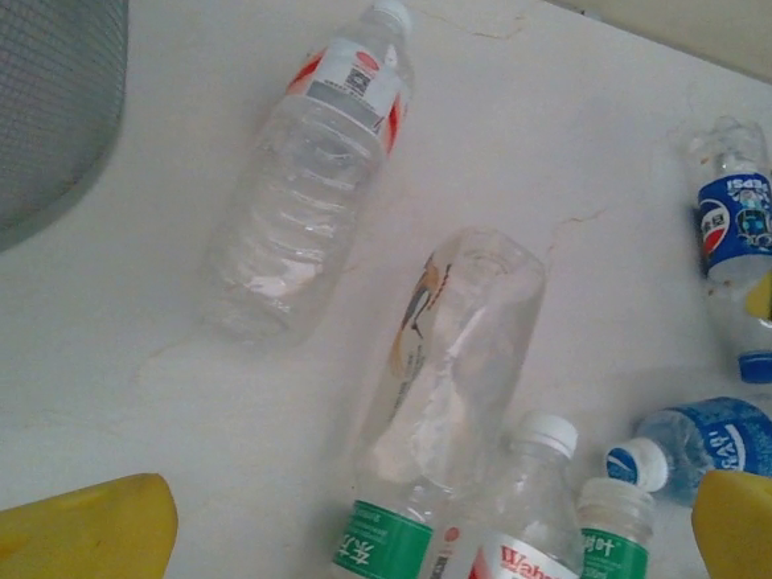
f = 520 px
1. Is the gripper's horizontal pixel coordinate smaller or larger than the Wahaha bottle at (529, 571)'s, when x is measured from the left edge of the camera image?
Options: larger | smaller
smaller
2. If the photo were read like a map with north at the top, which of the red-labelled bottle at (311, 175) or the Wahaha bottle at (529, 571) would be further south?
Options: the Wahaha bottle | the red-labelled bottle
the Wahaha bottle
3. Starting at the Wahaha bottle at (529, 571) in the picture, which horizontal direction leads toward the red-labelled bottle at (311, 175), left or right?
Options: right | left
left
